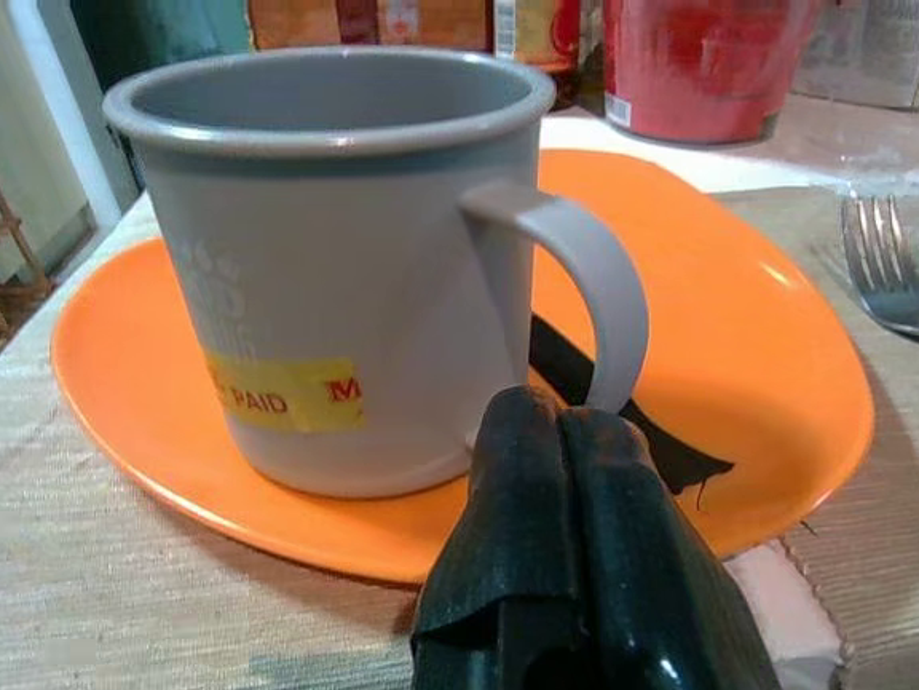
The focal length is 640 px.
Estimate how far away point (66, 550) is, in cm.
14.6
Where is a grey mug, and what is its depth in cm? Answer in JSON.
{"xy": [337, 264], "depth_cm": 11.6}
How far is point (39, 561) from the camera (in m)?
0.144
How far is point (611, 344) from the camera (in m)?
0.114
